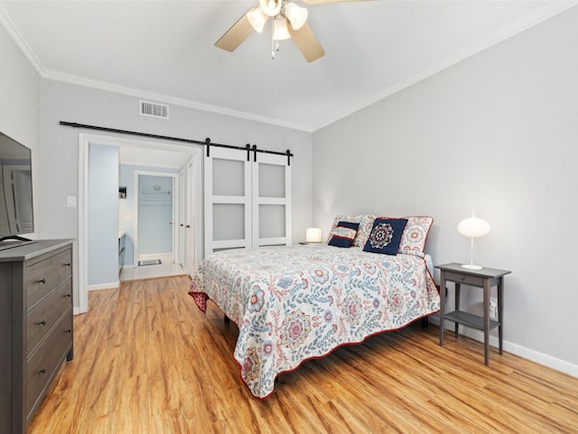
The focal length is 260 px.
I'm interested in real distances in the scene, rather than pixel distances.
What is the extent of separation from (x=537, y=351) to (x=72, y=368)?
136 inches

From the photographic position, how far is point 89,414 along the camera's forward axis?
58.7 inches

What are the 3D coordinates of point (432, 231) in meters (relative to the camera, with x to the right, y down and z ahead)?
(1.51, 0.15, 2.70)

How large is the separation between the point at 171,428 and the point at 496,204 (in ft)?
9.18

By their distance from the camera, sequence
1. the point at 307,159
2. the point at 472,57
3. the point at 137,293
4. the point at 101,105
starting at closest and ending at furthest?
1. the point at 472,57
2. the point at 101,105
3. the point at 137,293
4. the point at 307,159

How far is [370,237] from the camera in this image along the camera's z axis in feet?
9.22

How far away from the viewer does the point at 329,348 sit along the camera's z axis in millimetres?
1825

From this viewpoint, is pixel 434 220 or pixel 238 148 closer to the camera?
pixel 434 220

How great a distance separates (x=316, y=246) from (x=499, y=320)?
6.05 feet

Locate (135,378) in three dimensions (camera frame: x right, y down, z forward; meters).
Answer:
(-1.03, 1.09, 1.81)

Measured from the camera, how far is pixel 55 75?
2.96m

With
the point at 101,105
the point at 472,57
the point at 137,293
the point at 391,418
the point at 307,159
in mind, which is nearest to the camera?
the point at 391,418

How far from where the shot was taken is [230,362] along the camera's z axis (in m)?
2.01

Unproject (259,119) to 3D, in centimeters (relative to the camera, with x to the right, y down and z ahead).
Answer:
(-45, -153, 414)

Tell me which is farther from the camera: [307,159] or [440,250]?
[307,159]

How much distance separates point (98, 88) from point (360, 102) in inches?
127

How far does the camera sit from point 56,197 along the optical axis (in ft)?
9.81

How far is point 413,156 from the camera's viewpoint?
9.50 ft

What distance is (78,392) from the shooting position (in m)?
1.68

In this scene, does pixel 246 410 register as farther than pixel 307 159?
No

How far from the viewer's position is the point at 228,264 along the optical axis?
87.1 inches

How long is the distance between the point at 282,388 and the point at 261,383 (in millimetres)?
274

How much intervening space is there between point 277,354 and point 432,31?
277 centimetres
